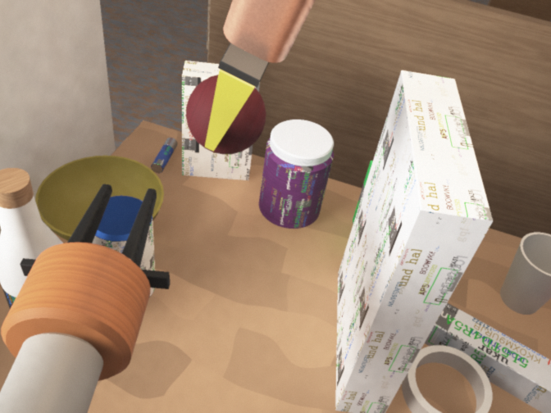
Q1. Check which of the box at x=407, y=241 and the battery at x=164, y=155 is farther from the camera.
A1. battery

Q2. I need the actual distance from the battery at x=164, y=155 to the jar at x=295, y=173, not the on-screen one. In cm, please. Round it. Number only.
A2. 23

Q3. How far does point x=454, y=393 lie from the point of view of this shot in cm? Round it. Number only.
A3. 61

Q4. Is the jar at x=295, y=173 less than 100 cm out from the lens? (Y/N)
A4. Y

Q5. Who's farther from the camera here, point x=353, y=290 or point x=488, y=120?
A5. point x=488, y=120

